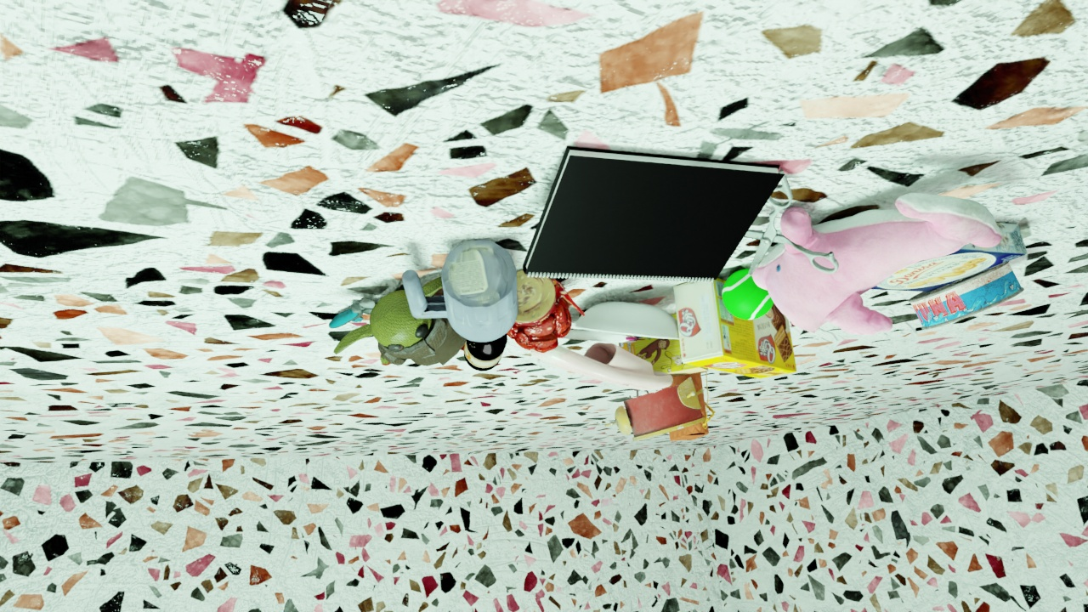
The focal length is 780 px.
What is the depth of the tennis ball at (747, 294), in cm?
99.1
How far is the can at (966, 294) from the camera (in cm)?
103.8
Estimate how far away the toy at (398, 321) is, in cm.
97.8
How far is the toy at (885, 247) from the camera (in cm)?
81.7
